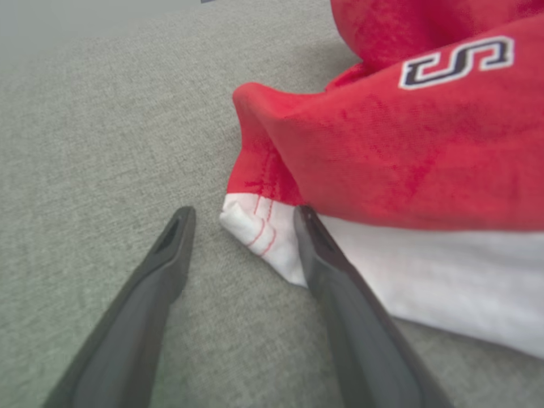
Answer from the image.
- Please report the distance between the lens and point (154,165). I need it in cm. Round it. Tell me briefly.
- Close to 11 cm.
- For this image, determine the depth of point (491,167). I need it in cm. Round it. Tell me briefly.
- Roughly 8 cm.
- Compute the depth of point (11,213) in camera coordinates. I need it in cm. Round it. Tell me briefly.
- Maybe 9 cm.
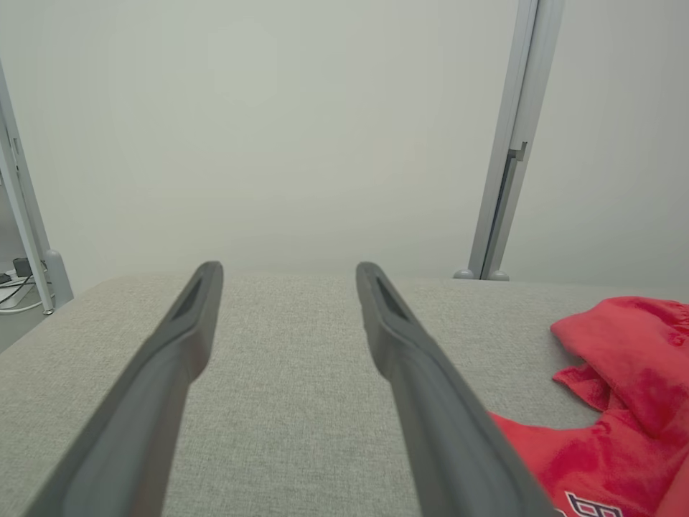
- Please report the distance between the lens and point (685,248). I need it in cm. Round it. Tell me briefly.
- Close to 76 cm.
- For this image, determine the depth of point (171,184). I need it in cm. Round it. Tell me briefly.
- Roughly 70 cm.
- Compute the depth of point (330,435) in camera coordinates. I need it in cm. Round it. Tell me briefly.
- Maybe 24 cm.
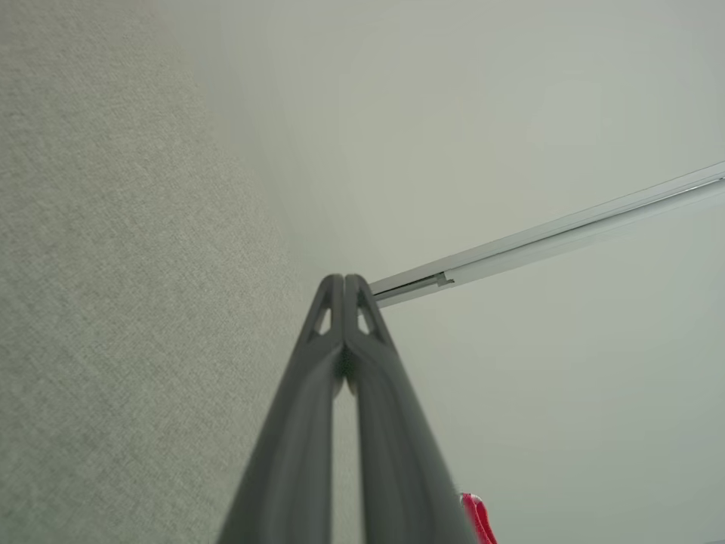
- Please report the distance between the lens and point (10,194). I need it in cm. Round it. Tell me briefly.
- Close to 15 cm.
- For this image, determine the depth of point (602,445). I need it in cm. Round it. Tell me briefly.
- Roughly 81 cm.
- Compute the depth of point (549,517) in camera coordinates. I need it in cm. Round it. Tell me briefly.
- Maybe 91 cm.
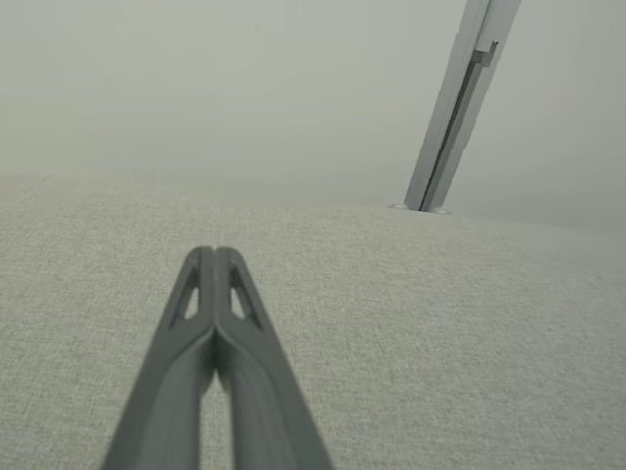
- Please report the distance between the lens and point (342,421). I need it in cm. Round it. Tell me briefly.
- Close to 22 cm.
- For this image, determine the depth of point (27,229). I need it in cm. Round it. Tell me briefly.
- Roughly 32 cm.
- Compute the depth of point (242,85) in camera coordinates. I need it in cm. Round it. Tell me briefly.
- Maybe 67 cm.
